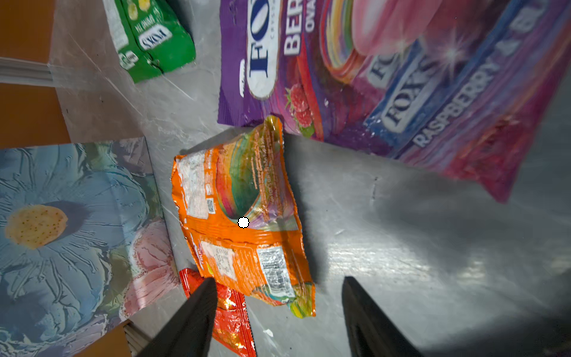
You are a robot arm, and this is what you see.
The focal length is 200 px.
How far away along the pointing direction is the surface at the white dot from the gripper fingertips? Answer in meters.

0.045

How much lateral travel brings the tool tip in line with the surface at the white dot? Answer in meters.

0.022 to the left

